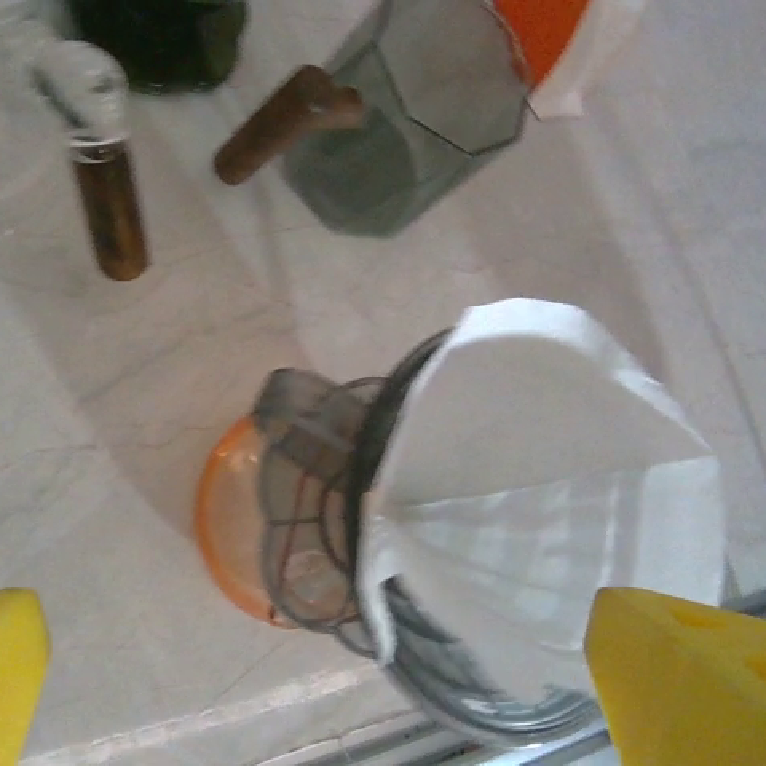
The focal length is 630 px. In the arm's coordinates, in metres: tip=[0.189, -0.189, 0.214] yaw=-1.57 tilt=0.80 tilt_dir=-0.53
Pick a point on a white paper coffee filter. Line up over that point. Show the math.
White paper coffee filter: pixel (543, 511)
Spot straight below the gripper: (101, 556)
Gap right in the image ≈ 0.108 m
Gap up in the image ≈ 0.016 m
Image right, in the arm's axes = (cos(yaw), sin(yaw)) = (cos(-1.57), sin(-1.57)) = (0.001, -1.000)
Image up, in the arm's axes = (-sin(yaw), cos(yaw)) = (1.000, 0.001)
Move = gap right × image right + gap up × image up = 0.108 × (0.001, -1.000) + 0.016 × (1.000, 0.001) = (0.016, -0.108) m
Goal = tip + move = (0.189, -0.189) + (0.016, -0.108) = (0.205, -0.297) m
Length of the move = √(0.016² + (-0.108)²) = 0.109 m
Lined up to begin with (within 0.02 m)? 0.109 ≥ 0.02, so no
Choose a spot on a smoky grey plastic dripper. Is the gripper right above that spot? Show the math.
Smoky grey plastic dripper: pixel (308, 508)
Spot straight below the gripper: (101, 556)
Gap right in the image ≈ 0.049 m
Gap up in the image ≈ 0.018 m
Image right, in the arm's axes = (cos(yaw), sin(yaw)) = (cos(-1.57), sin(-1.57)) = (0.001, -1.000)
Image up, in the arm's axes = (-sin(yaw), cos(yaw)) = (1.000, 0.001)
Move = gap right × image right + gap up × image up = 0.049 × (0.001, -1.000) + 0.018 × (1.000, 0.001) = (0.018, -0.049) m
Goal = tip + move = (0.189, -0.189) + (0.018, -0.049) = (0.207, -0.238) m
Length of the move = √(0.018² + (-0.049)²) = 0.052 m
Lined up (within 0.02 m)? 0.052 ≥ 0.02, so no
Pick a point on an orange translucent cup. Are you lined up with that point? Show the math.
Orange translucent cup: pixel (224, 535)
Spot straight below the gripper: (101, 556)
Gap right in the image ≈ 0.053 m
Gap up in the image ≈ 0.008 m
Image right, in the arm's axes = (cos(yaw), sin(yaw)) = (cos(-1.57), sin(-1.57)) = (0.001, -1.000)
Image up, in the arm's axes = (-sin(yaw), cos(yaw)) = (1.000, 0.001)
Move = gap right × image right + gap up × image up = 0.053 × (0.001, -1.000) + 0.008 × (1.000, 0.001) = (0.008, -0.053) m
Goal = tip + move = (0.189, -0.189) + (0.008, -0.053) = (0.197, -0.242) m
Length of the move = √(0.008² + (-0.053)²) = 0.054 m
Lined up (within 0.02 m)? 0.054 ≥ 0.02, so no
